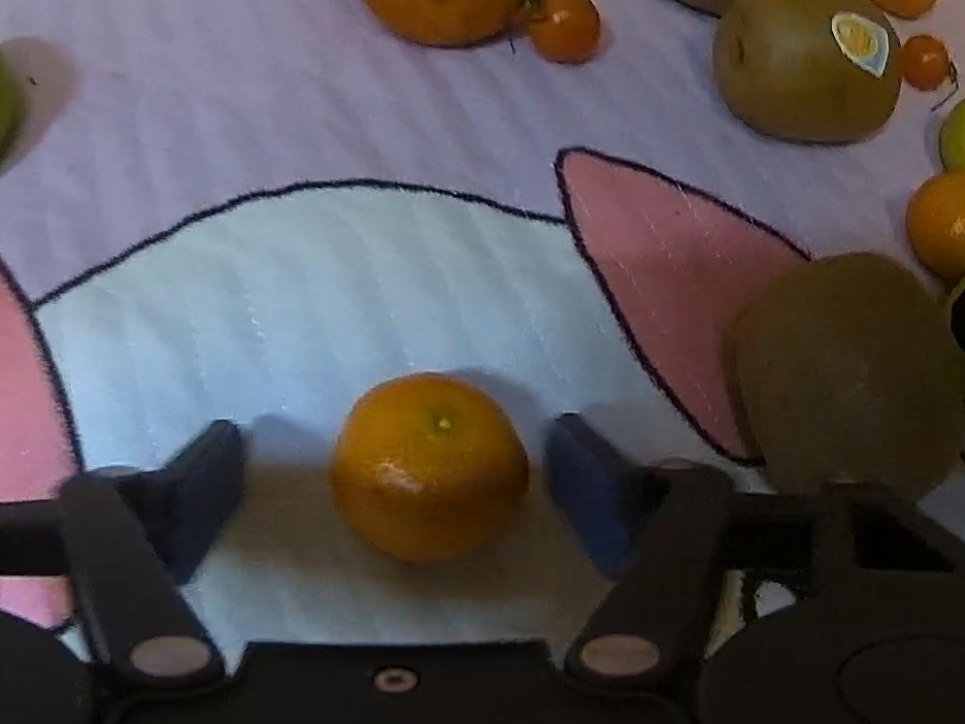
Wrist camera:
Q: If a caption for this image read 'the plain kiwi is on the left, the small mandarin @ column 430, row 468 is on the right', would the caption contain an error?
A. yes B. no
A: A. yes
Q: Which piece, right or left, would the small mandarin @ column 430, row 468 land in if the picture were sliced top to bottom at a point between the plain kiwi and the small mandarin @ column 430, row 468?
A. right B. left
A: B. left
